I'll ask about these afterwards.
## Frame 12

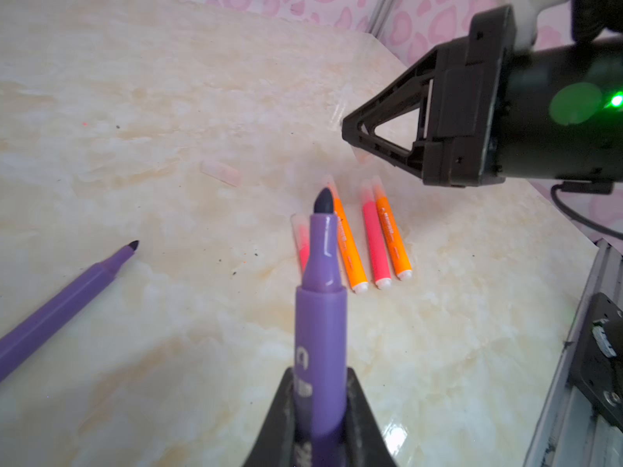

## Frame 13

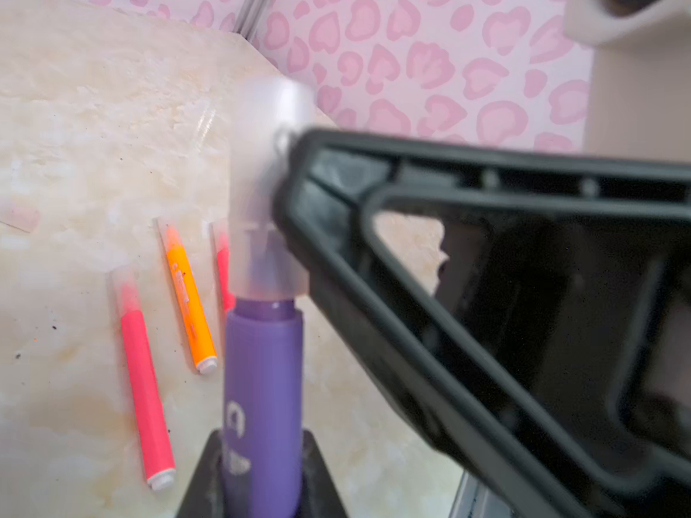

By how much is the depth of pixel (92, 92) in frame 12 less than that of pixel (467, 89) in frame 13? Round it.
0.43 metres
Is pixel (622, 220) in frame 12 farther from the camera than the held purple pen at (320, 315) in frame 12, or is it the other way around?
pixel (622, 220) in frame 12
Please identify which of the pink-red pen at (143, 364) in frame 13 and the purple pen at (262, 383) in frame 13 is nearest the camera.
the purple pen
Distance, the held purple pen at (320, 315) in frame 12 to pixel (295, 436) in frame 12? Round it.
0.03 metres
